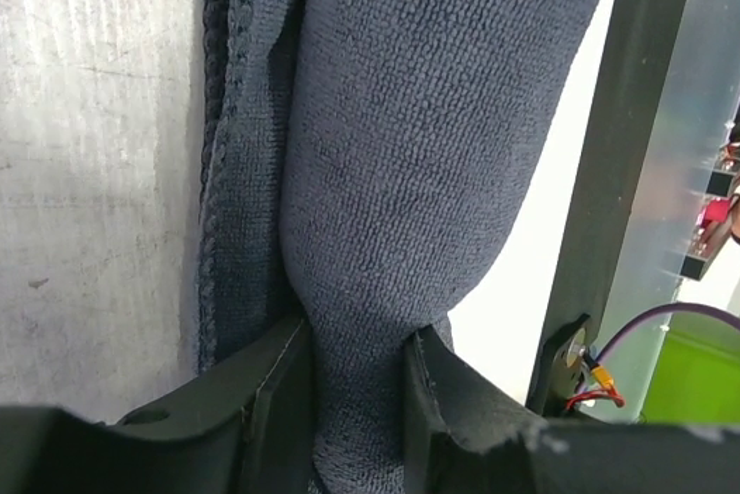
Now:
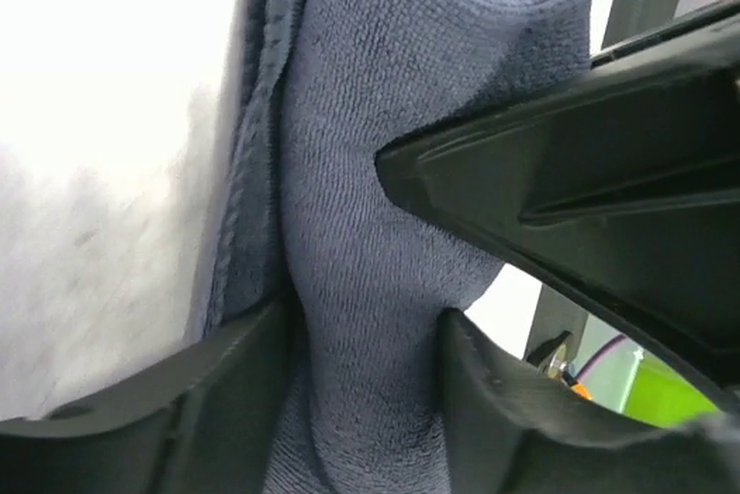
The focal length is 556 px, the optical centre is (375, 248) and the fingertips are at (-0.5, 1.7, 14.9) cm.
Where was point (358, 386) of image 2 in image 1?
[346, 407]
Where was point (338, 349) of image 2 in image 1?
[330, 373]
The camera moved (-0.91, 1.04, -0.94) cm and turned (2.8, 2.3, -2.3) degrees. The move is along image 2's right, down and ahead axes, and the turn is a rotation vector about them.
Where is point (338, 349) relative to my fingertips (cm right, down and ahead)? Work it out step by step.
Match in image 1: (330, 373)
Lens distortion: small
Corrected for the turn = (330, 373) rotated by (-2.8, -2.3, 2.3) degrees = (301, 400)
Disparity in y = 400 - 349 = 51 px
Pixels from centre = 400 - 248 = 152 px
Depth = (focal length * move down - pixels from centre * move ahead) / disparity = (556 * 1.04 - 152 * (-0.94)) / 51 = (578.24 - (-142.88)) / 51 = 721.12 / 51 = 14.1 cm
Right of the camera = (x - centre x) * depth / focal length = (338 - 375) * 14.1 / 556 = -0.9 cm
Down from the camera = (y - centre y) * depth / focal length = (349 - 248) * 14.1 / 556 = 2.6 cm
Offset = (right, down, depth) - fingertips = (-0.9, 2.6, 14.1) - (-0.5, 1.7, 14.9) = (-0.4, 0.9, -0.8) cm
Between the fingers? yes
